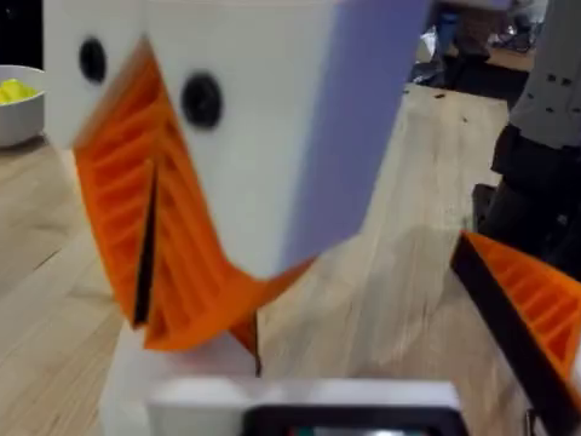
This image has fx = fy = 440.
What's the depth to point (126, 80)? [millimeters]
114 mm
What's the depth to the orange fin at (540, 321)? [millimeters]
155 mm
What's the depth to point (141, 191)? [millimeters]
131 mm
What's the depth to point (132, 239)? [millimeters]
138 mm
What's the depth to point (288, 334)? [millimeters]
359 mm
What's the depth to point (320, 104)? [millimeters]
78 mm
